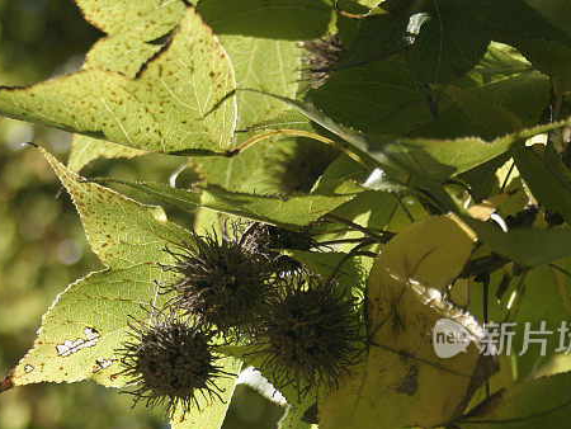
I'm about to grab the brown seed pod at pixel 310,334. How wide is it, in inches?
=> 1.3 in
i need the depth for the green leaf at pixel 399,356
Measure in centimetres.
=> 27.9 cm
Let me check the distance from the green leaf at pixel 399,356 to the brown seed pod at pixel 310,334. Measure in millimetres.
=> 29 mm
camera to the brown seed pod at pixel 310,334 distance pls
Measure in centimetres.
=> 29.7 cm
